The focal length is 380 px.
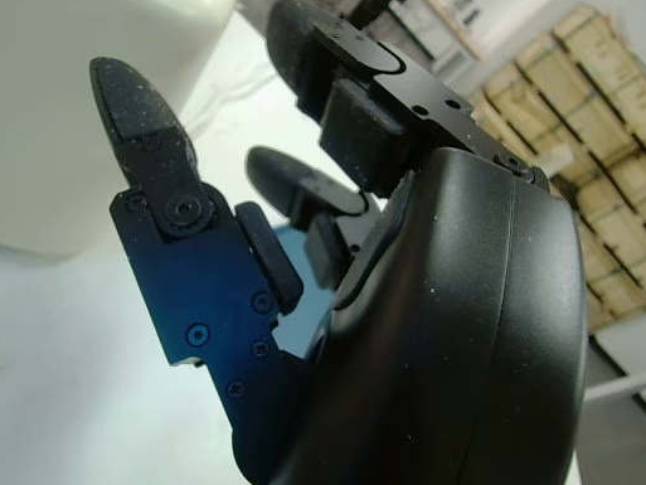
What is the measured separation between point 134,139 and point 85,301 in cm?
14.8

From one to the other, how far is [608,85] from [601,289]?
1.168 meters

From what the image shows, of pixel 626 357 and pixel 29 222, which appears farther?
pixel 626 357

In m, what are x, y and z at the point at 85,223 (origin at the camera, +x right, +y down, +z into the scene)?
(-0.110, -0.009, 0.174)

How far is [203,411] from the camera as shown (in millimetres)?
202

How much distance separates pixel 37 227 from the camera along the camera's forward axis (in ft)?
0.540

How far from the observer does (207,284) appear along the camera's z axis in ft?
0.233

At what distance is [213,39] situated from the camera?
12.8 centimetres

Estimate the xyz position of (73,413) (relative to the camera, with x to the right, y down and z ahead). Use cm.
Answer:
(-11.0, 7.6, 16.6)

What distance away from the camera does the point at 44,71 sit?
0.387 ft

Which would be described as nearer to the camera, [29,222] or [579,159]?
[29,222]

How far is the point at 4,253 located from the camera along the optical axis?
177 mm

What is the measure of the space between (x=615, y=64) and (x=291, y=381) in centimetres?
237.8

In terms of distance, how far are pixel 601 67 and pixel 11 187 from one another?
92.89 inches

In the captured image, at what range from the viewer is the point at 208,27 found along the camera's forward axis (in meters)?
0.121

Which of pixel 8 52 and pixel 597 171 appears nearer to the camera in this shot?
pixel 8 52

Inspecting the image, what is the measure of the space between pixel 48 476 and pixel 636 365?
10.542 feet

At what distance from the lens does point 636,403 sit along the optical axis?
2370 mm

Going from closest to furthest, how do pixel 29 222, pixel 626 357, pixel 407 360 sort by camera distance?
1. pixel 407 360
2. pixel 29 222
3. pixel 626 357

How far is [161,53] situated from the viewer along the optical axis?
12.0 cm

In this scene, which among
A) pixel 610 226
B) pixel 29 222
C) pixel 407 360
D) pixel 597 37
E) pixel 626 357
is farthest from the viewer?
pixel 626 357

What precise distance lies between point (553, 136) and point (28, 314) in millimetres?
2354

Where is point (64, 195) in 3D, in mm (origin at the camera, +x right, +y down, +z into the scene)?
(-107, -19, 156)
